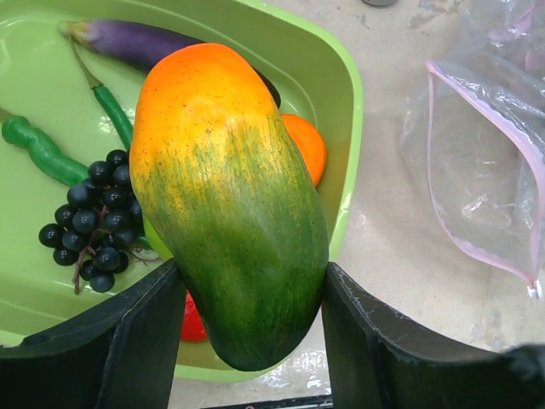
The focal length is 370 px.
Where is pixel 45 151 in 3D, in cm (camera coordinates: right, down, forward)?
(-18.4, -4.3, 29.6)

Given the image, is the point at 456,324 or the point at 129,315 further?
the point at 456,324

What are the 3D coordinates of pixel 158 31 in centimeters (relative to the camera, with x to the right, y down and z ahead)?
(-9.7, -14.6, 31.1)

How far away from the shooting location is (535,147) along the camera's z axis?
0.24 m

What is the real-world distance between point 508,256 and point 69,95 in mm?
415

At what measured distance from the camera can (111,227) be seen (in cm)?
27.1

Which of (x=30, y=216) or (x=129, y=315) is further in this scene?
(x=30, y=216)

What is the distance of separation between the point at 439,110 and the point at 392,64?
2.74 inches

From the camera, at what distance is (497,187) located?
1.255ft

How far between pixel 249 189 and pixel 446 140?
332 mm

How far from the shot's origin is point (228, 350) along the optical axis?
13.6 centimetres

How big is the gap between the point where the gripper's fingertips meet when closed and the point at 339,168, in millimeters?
162

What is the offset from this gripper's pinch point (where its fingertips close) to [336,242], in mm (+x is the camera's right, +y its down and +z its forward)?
(54, 2, 121)

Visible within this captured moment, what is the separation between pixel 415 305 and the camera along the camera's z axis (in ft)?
1.17

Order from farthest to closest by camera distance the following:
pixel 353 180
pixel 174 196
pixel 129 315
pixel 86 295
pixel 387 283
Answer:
pixel 387 283
pixel 86 295
pixel 353 180
pixel 174 196
pixel 129 315

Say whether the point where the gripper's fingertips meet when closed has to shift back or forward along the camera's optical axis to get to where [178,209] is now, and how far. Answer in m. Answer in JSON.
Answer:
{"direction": "back", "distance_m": 0.031}

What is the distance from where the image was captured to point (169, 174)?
0.380ft

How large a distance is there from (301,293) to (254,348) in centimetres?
2.7

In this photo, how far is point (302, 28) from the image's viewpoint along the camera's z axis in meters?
0.28

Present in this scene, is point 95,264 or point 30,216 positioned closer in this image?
point 95,264

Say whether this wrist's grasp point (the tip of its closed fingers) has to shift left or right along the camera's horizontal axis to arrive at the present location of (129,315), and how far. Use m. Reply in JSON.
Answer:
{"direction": "left", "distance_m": 0.027}

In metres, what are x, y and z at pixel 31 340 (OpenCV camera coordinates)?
(-0.048, 0.027, 0.072)

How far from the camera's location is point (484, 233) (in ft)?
1.23

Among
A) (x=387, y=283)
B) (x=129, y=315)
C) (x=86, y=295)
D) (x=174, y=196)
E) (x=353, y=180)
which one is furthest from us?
(x=387, y=283)

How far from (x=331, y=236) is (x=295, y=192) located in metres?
0.15

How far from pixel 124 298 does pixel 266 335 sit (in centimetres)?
5.3

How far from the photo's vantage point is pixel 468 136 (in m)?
0.38
